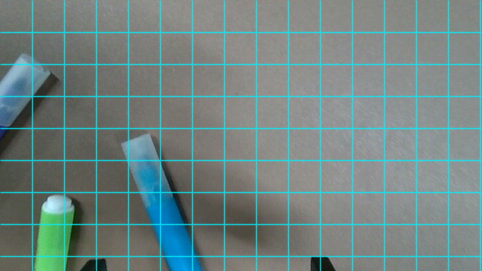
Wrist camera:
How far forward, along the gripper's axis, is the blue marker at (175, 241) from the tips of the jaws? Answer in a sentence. Along the tool axis, the blue marker at (175, 241) sits beyond the tool tip by 1.1 centimetres.
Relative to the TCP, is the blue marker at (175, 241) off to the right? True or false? false
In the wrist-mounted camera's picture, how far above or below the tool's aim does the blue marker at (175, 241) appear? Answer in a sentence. In the tool frame, the up-or-down offset from the tool line to the blue marker at (175, 241) is 0.7 centimetres up.
